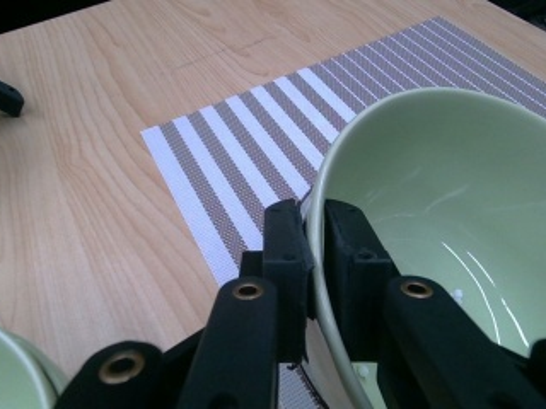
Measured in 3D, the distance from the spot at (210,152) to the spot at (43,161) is 12.4 cm.
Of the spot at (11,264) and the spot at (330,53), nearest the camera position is the spot at (11,264).
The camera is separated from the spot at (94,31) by 37.0 cm.
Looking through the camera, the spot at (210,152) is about 27.2 cm away.
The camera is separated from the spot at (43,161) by 27.6 cm.
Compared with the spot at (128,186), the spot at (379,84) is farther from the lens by 4.8 cm.
